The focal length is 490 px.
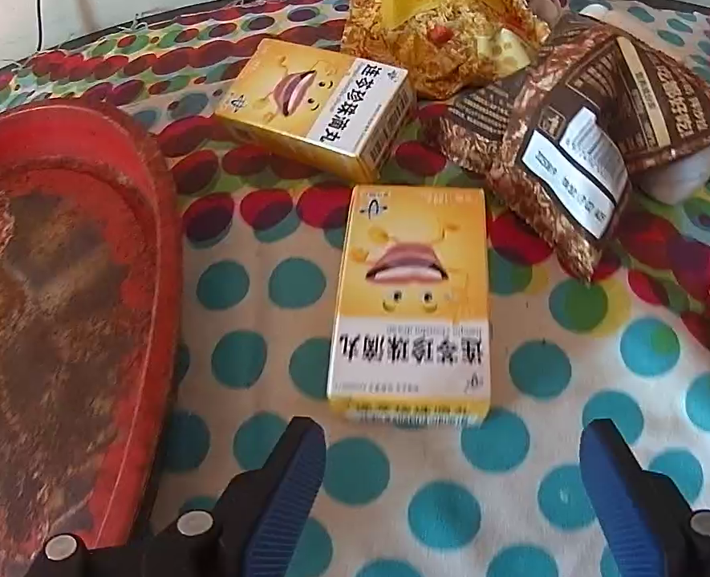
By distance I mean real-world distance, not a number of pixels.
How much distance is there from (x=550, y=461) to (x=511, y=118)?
0.447 feet

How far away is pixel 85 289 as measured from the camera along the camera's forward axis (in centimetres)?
21.6

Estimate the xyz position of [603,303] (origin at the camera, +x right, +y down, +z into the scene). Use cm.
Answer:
(10.0, 0.6, 18.2)

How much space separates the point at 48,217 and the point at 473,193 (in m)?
0.23

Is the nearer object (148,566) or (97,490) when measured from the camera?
(148,566)

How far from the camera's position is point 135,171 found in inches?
8.93

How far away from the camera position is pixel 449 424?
17.0 cm

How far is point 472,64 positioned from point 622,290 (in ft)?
0.48

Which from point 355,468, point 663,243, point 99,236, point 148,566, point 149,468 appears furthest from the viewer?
point 99,236

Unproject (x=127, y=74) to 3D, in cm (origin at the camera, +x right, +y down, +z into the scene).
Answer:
(-17.4, -15.4, 31.2)

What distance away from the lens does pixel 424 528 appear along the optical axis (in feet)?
0.50

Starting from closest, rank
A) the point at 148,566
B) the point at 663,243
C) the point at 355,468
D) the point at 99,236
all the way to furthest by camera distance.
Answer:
the point at 148,566
the point at 355,468
the point at 663,243
the point at 99,236

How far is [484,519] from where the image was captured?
0.494 ft

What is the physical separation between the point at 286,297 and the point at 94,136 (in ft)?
0.51

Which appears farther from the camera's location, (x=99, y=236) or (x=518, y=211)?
(x=99, y=236)

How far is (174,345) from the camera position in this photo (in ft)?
0.51

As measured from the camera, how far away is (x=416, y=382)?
0.498ft

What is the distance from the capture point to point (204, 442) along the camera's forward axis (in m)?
0.17

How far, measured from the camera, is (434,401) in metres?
0.15

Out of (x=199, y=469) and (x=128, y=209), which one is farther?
(x=128, y=209)

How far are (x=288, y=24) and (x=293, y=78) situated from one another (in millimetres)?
135

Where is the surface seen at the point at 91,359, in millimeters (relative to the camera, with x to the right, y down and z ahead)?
(-120, 31, 196)

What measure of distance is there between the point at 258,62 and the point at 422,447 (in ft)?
0.65
